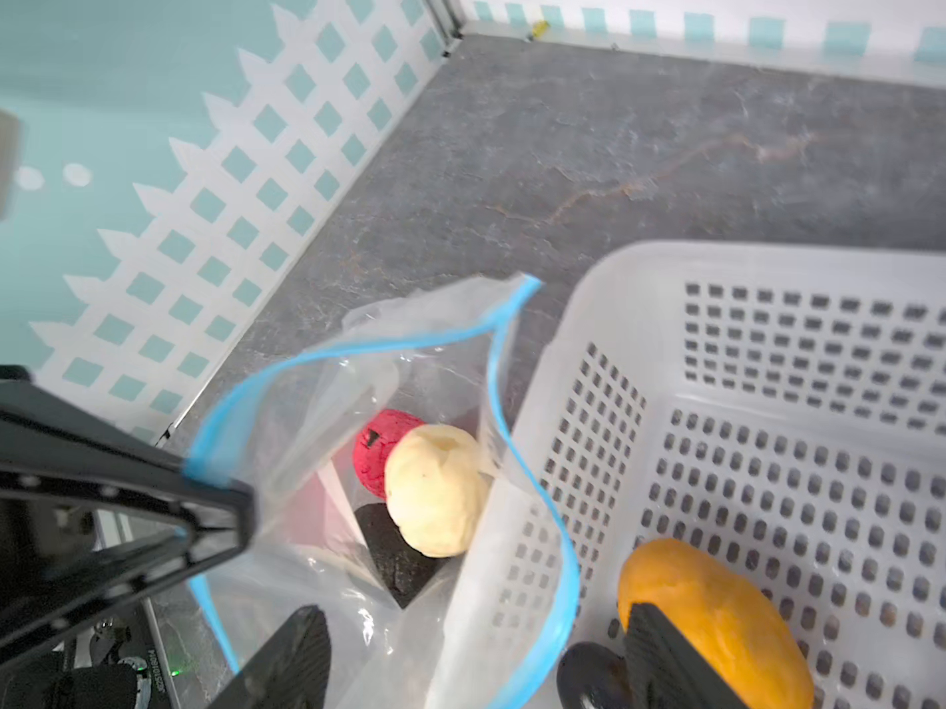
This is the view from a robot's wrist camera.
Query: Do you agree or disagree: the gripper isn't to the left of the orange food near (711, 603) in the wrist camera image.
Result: disagree
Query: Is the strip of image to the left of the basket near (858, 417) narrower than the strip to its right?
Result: no
